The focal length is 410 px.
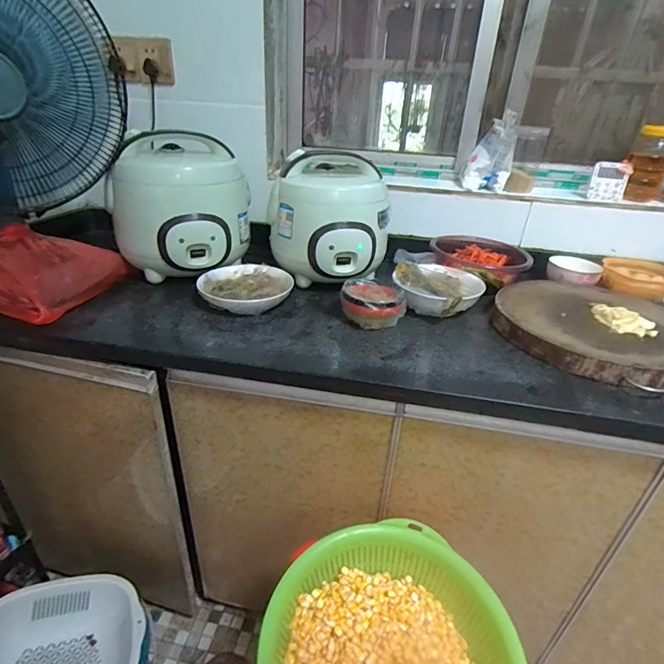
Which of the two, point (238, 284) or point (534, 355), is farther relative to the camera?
point (238, 284)

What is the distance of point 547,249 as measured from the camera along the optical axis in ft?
3.297

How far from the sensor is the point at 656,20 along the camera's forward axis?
0.977 m

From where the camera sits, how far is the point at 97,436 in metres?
0.803

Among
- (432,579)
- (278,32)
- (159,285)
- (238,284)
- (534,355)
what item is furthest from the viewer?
(278,32)

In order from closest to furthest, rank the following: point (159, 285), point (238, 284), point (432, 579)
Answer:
1. point (432, 579)
2. point (238, 284)
3. point (159, 285)

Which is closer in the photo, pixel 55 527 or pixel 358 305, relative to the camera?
pixel 358 305

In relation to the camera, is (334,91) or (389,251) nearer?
(389,251)

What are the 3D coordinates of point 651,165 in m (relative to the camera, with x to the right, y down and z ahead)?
(0.711, -0.370, 0.910)

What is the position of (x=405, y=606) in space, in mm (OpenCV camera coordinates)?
(106, 394, 587)

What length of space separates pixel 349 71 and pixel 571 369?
3.168ft

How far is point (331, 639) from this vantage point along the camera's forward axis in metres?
0.528

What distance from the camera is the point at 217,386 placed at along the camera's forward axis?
70.6 cm

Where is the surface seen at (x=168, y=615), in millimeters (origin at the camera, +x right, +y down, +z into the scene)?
(-426, 737, 1063)

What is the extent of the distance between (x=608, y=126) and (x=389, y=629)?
126.8 cm

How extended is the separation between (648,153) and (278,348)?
3.033 ft

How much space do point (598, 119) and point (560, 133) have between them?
0.093 m

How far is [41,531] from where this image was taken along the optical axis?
39.86 inches

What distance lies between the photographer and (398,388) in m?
0.597

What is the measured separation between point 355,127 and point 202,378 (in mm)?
872

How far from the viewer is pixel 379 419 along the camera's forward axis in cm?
66.8

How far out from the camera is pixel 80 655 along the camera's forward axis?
0.798 meters

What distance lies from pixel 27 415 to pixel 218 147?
68.8cm
